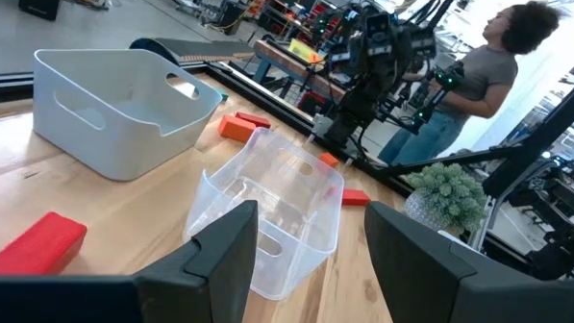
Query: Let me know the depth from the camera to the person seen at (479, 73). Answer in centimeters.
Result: 156.9cm.
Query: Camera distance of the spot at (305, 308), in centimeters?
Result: 31.6cm.
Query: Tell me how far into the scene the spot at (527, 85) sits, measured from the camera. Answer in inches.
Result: 130.6in.
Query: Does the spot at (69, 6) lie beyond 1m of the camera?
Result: Yes.
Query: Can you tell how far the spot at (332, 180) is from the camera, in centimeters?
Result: 43.7cm.
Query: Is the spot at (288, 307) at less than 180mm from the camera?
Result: No.
